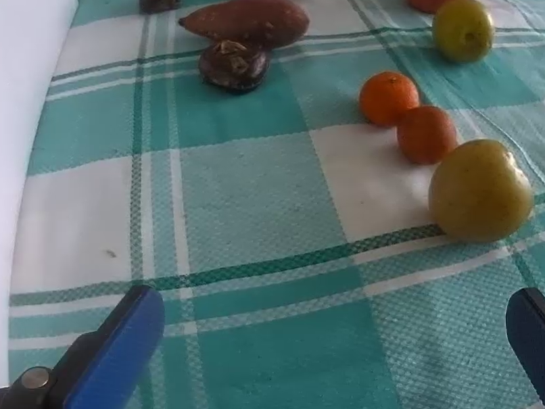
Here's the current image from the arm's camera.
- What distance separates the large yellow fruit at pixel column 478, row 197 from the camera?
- ~0.169 m
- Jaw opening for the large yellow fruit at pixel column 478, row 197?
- ~0.045 m
